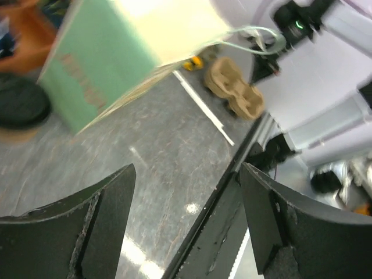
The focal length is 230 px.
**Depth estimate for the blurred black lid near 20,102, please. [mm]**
296 mm

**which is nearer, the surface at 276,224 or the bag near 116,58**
The surface at 276,224

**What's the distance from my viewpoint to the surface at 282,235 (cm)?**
8.2 cm

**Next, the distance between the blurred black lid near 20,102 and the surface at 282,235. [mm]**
344 mm

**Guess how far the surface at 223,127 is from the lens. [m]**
0.707 m

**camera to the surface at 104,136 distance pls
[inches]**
18.1 in

